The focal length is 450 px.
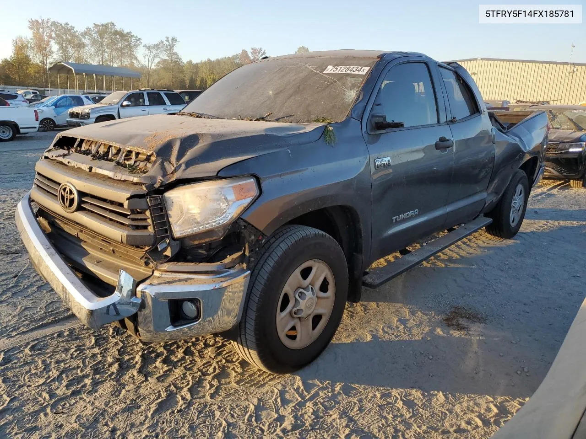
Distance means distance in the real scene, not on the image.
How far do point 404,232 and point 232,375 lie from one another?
1686 millimetres

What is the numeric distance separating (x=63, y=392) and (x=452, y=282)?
3362 millimetres

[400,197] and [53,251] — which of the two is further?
[400,197]

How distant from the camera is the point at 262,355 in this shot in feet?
8.28

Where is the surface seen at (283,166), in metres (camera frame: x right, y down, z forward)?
(-0.05, -0.29, 2.49)

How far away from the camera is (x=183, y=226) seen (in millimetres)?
2246

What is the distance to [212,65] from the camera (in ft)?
233

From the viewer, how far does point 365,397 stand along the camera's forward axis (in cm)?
260

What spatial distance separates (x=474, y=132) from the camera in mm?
4309

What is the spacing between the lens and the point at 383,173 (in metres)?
3.12

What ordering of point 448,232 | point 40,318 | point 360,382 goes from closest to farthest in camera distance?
point 360,382 < point 40,318 < point 448,232

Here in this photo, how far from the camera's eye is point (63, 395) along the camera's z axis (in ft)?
8.11

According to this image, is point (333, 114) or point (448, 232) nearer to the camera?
point (333, 114)

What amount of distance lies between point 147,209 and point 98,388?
1.13 meters

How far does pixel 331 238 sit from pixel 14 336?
2212 mm

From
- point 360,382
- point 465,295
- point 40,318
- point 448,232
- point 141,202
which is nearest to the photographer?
point 141,202

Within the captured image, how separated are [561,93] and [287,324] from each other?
36781 mm

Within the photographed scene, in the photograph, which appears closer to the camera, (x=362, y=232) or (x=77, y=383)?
(x=77, y=383)

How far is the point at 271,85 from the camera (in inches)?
143

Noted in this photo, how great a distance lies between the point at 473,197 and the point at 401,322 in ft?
5.63

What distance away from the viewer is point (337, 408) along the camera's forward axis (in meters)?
2.49

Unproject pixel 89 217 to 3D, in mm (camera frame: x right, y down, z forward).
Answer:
(-1128, -11, 2480)

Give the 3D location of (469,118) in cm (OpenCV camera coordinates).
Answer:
(171, -98, 433)
